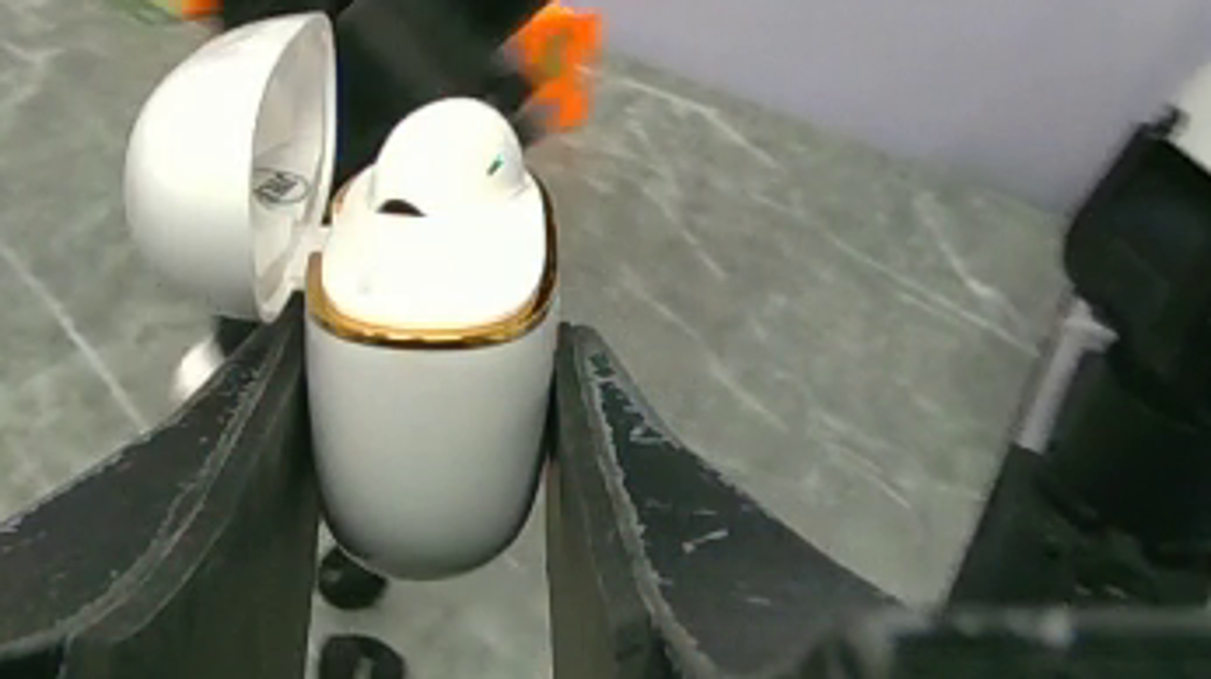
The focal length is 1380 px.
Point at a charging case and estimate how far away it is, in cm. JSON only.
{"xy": [428, 306], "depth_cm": 11.6}
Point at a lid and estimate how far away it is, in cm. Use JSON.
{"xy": [229, 159], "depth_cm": 12.4}
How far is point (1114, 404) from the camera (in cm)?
47.8
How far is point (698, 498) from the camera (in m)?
0.09
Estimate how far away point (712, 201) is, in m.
0.69
